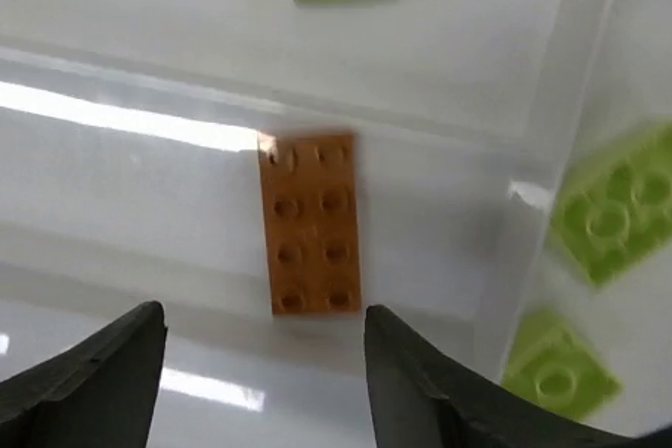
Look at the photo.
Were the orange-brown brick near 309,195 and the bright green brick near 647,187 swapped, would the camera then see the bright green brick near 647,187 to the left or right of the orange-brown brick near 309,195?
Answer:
left
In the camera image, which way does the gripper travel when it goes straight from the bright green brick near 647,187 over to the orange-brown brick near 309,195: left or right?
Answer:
left
